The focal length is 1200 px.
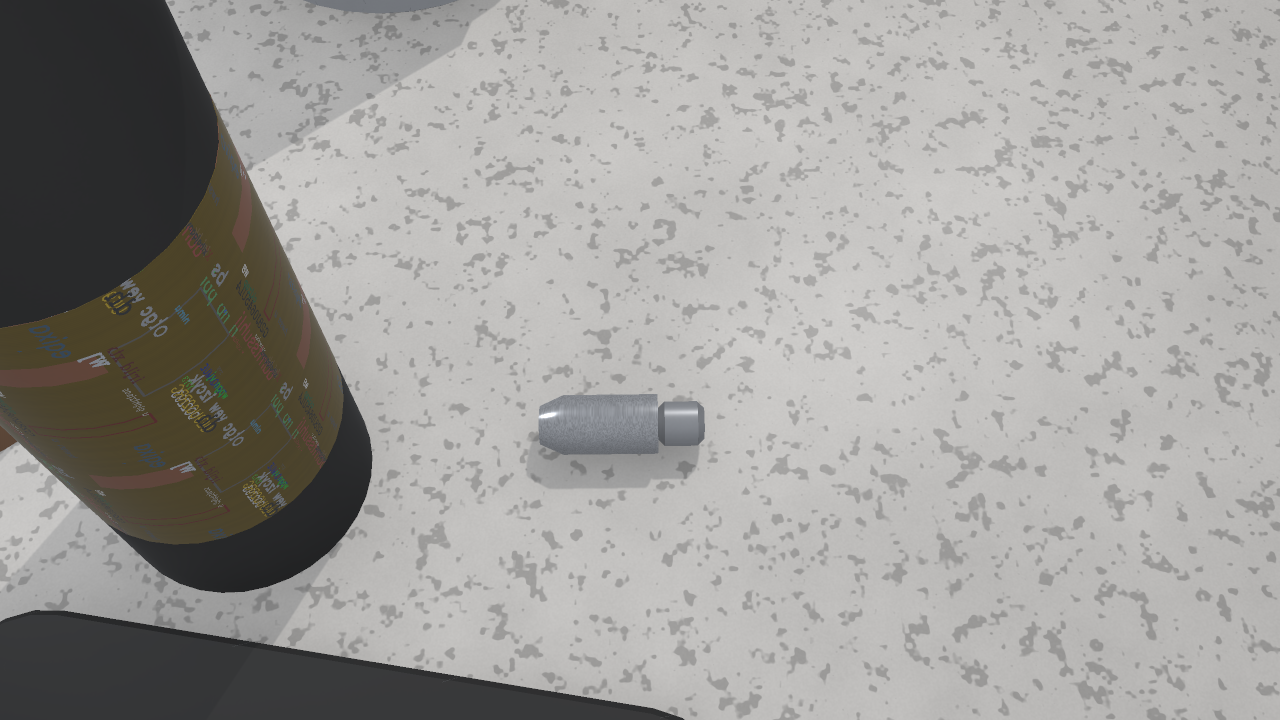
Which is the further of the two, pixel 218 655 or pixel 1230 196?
pixel 1230 196

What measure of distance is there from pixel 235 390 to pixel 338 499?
8.0 cm

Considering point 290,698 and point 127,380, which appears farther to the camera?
point 290,698

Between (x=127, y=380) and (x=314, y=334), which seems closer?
(x=127, y=380)

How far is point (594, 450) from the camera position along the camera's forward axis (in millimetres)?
360

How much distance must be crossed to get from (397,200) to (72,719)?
7.55 inches

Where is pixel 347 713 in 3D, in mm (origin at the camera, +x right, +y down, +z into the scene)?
(-78, 95, 323)

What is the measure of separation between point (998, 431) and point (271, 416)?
0.216 m

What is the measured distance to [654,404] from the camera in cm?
35.9

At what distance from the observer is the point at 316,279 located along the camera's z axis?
15.86 inches

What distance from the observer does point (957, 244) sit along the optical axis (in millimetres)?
407

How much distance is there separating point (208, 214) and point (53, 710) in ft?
0.551

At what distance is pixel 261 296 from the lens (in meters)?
0.267

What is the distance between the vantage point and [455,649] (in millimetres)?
341

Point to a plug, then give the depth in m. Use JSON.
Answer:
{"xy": [618, 424], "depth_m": 0.356}

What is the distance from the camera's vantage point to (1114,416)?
1.230ft

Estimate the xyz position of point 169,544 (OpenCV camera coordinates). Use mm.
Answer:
(-123, 48, 316)

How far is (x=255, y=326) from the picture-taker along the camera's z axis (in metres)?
0.267
